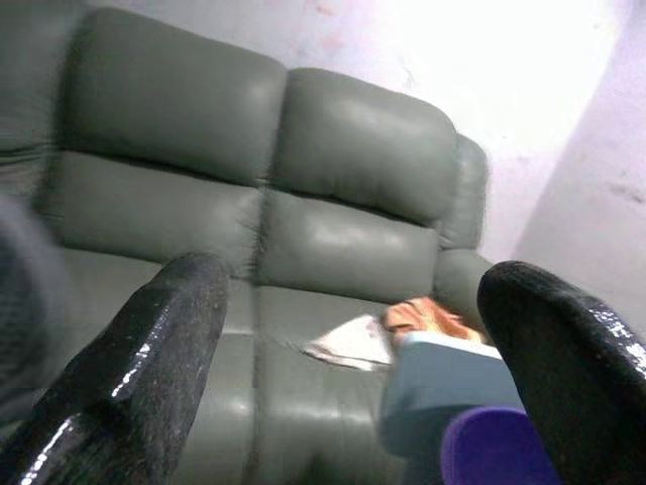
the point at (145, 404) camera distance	60 mm.
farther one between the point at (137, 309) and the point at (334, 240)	The point at (334, 240).
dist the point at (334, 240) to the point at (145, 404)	958 mm.
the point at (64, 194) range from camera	877 mm.
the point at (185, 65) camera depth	920 mm.
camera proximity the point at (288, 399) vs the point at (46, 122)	The point at (288, 399).
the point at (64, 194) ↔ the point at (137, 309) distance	977 mm.
